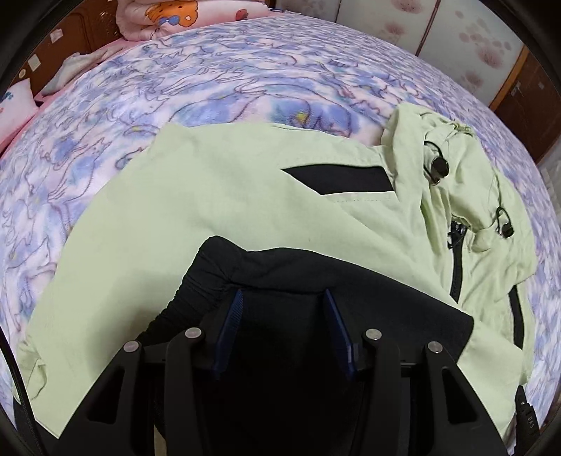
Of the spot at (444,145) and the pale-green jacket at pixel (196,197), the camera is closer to the pale-green jacket at pixel (196,197).
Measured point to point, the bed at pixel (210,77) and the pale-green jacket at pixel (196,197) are 0.203 m apart.
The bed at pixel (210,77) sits 0.220 m from the camera.
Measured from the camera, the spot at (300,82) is 0.218 m away.
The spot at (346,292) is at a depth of 0.107 m.
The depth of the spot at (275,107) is 0.181 m.
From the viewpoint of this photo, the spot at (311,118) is 0.176 m away.
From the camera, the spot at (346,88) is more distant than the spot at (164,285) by 0.120 m.
